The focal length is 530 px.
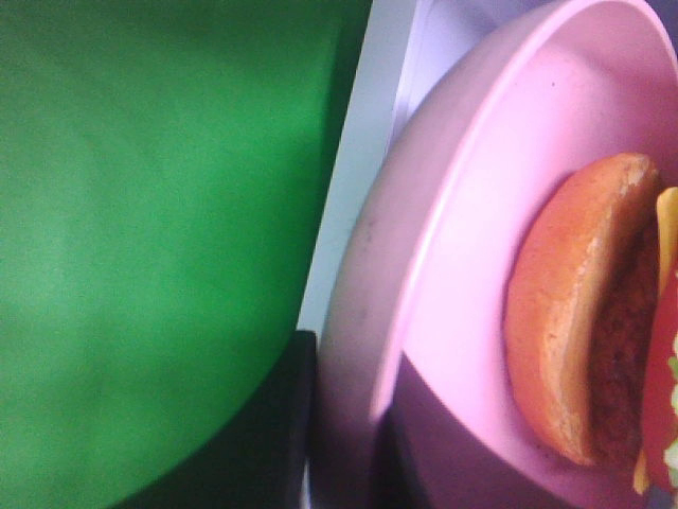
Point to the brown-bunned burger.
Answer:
(583,319)

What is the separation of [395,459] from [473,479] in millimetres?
15

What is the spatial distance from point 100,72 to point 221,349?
0.368 ft

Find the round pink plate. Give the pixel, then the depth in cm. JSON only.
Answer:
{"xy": [466, 244], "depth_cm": 14.3}

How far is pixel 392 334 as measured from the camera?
3.28 inches

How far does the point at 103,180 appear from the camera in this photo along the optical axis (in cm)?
17.9

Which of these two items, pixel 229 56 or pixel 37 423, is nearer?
pixel 37 423

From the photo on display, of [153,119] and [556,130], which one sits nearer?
[556,130]

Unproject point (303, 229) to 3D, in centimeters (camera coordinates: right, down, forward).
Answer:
(-1.7, -0.2, 24.3)

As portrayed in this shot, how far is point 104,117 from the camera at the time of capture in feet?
0.59

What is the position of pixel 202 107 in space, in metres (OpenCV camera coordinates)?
(-0.052, -0.048, 0.201)

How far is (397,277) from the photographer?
0.09 meters

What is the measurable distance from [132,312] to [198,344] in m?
0.03

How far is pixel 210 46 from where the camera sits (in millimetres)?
204

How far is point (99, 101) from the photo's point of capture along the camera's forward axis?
177mm

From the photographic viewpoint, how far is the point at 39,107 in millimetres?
164

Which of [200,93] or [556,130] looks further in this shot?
[200,93]

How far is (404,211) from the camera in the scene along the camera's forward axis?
0.293 ft

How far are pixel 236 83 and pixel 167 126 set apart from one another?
0.114ft
